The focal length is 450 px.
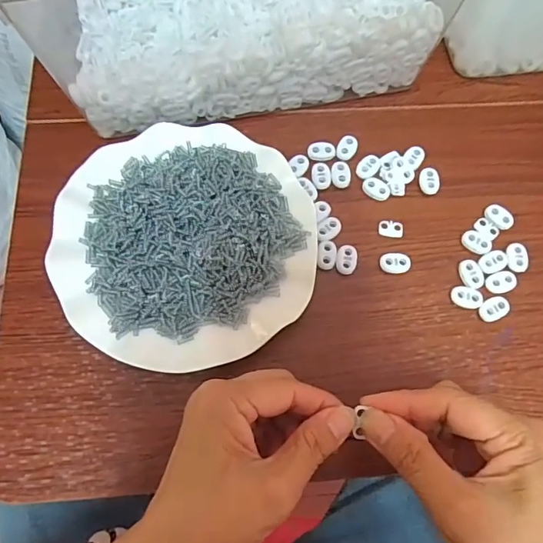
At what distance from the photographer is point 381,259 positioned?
34.2cm

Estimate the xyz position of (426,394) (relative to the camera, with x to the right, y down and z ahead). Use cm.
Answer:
(8.1, 6.5, 23.7)

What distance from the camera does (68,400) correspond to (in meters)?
0.311

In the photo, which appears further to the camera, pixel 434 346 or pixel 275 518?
pixel 434 346

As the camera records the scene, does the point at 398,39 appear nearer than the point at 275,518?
No

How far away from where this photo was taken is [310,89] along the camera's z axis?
0.369 meters

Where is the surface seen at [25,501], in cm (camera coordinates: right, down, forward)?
(-15.7, 14.7, 28.9)

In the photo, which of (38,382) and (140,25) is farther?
(140,25)

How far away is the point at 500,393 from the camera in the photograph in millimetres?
315

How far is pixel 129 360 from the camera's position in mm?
297

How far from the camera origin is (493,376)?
12.55 inches

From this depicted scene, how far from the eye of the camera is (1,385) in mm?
306

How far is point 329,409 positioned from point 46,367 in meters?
0.203

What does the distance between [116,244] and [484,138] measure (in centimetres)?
31.4

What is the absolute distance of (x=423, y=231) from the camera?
1.160 ft

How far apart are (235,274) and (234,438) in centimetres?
12.8

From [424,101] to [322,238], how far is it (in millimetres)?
165

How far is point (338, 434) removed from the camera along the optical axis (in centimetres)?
23.9

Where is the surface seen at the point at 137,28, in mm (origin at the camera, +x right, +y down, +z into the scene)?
(-114, -207, 385)

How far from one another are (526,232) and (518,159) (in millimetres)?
67

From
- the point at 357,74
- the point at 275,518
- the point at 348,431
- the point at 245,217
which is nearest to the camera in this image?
the point at 275,518

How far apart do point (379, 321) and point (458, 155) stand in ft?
0.532

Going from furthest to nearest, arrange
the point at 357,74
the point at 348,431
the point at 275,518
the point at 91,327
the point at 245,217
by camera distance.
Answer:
the point at 357,74, the point at 245,217, the point at 91,327, the point at 348,431, the point at 275,518
